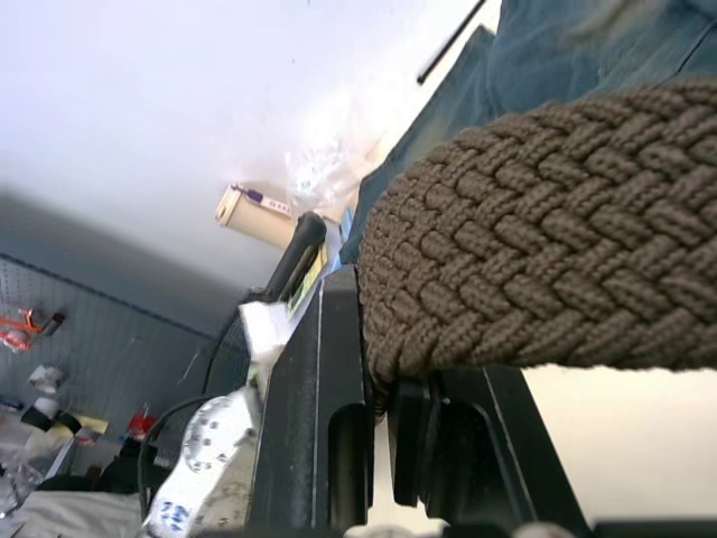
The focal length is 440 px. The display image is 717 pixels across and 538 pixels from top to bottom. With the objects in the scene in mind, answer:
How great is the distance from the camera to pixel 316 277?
61.0 centimetres

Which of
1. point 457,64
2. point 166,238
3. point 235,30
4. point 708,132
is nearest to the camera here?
point 708,132

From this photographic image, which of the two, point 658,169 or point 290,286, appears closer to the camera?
point 658,169

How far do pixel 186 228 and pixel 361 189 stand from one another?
49.5 centimetres

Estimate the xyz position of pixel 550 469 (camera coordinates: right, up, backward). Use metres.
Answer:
(0.026, -0.027, -0.058)

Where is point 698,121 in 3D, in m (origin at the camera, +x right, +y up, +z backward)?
(0.044, 0.019, -0.056)

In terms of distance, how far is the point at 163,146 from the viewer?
83.5 centimetres

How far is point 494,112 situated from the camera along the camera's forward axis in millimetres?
372

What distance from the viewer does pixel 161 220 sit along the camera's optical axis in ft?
3.179

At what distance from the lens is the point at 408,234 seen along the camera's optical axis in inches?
2.63

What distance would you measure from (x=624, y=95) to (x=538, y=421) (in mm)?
48

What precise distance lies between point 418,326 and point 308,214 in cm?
59.7

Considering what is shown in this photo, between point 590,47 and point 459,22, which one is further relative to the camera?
point 459,22

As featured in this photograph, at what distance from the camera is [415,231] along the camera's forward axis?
6.6 cm

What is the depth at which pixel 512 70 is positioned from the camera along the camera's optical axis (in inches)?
14.84

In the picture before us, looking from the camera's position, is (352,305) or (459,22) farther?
(459,22)

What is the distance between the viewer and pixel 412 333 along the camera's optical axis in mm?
60

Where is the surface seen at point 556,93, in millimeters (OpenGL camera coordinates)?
(144, 124, -314)

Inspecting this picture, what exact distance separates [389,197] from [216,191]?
89.1 cm

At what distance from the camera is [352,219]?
2.207ft

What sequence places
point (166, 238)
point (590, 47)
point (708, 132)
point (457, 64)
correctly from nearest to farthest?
point (708, 132) → point (590, 47) → point (457, 64) → point (166, 238)

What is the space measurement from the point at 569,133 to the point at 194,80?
31.56 inches

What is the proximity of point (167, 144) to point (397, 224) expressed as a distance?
0.878m
